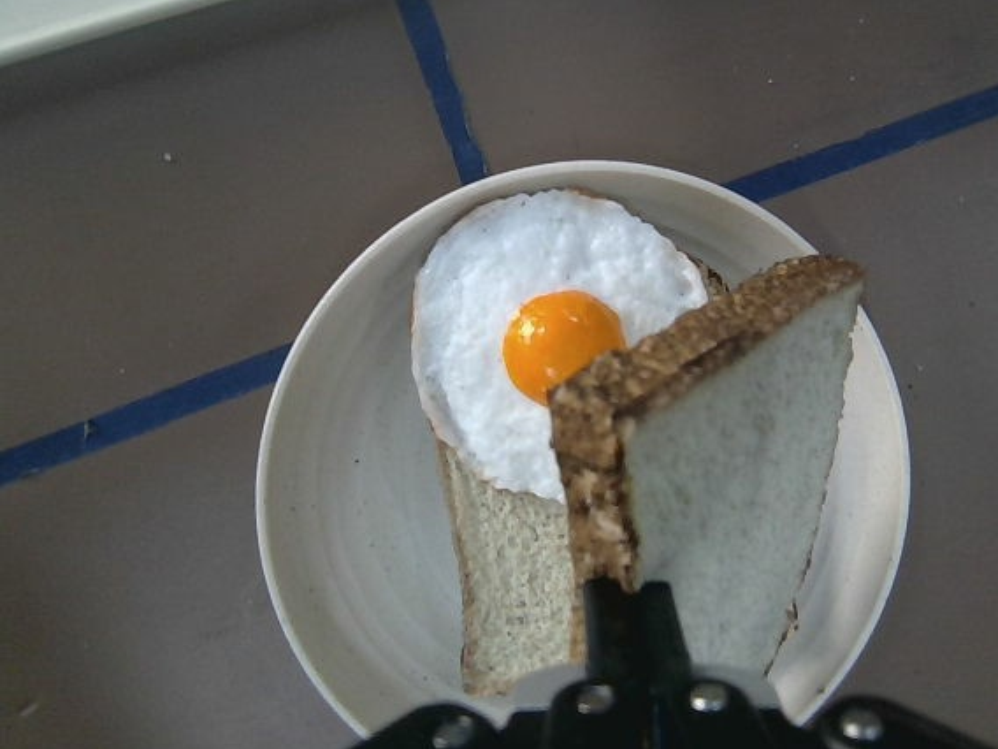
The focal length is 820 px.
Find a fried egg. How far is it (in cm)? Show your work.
Location: (552, 278)
Opposite edges: (446, 442), (619, 205)
Size in the image = sqrt((619 - 446)^2 + (442 - 205)^2) = 293 px
Physical size: about 8.7 cm
Distance = focal length * physical size / size in the image = 820 * 8.7 / 293 = 24.3 cm
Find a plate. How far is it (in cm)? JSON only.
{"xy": [354, 519], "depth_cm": 25.4}
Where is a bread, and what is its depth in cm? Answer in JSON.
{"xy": [696, 433], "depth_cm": 15.8}
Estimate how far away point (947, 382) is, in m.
0.286
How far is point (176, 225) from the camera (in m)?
0.250
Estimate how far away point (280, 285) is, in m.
0.256
